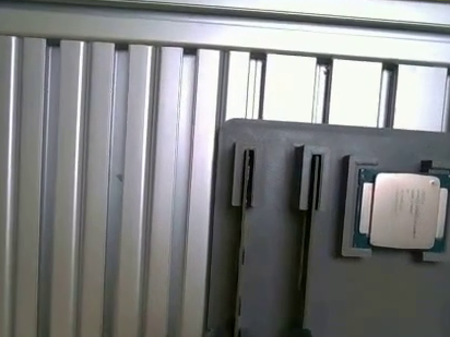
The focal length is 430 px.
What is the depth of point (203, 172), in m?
0.259
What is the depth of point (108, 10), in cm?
25.3
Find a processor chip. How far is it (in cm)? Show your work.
Pixel: (404, 196)
Opposite edges: (403, 248), (407, 173)
Size in the image = sqrt((407 - 403)^2 + (248 - 173)^2) = 75 px
Physical size: about 4.2 cm
Depth = focal length * physical size / size in the image = 430 * 4.2 / 75 = 24.1 cm
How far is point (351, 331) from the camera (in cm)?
25.9
